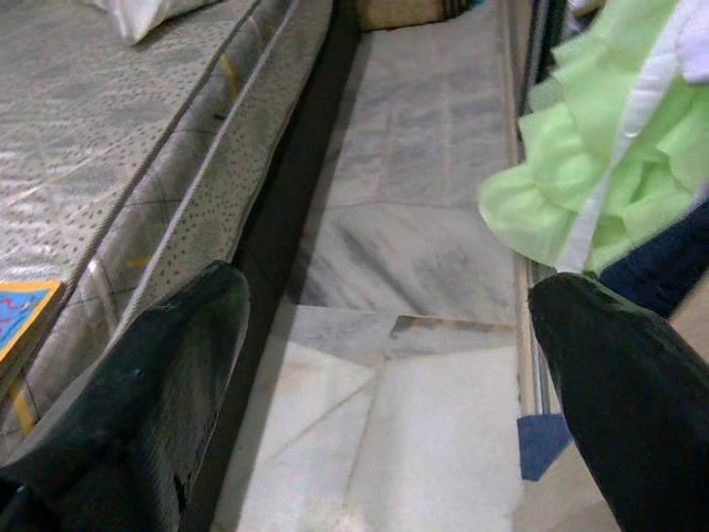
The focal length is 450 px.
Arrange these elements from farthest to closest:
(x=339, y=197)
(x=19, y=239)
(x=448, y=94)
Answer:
(x=448, y=94) → (x=339, y=197) → (x=19, y=239)

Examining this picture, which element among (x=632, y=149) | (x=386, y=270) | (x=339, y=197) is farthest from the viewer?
(x=339, y=197)

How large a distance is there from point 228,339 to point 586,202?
570 millimetres

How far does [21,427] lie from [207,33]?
69.5 centimetres

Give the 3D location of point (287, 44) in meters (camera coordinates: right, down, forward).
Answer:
(-0.142, -0.454, 0.929)

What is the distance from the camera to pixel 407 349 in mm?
822

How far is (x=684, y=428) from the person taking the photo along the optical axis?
0.197ft

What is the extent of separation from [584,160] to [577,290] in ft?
1.732

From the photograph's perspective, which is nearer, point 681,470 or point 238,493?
point 681,470

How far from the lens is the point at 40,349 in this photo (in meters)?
0.451

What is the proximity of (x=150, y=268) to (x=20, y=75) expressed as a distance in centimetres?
61.4

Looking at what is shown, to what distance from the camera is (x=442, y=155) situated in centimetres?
109.7

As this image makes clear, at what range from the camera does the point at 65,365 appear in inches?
18.30

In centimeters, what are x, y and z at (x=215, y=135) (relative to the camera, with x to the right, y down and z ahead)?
(-22.1, -20.1, 70.6)

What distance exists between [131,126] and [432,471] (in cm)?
69.6

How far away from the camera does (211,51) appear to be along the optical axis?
30.20 inches

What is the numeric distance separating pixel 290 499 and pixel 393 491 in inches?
6.43

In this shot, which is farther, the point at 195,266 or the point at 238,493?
the point at 238,493

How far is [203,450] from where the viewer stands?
7.9 cm

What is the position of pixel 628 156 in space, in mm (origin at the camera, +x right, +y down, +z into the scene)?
(301, -117, 493)

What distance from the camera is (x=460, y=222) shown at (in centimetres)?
96.7

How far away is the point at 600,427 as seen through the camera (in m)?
0.078

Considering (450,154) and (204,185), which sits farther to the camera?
(450,154)
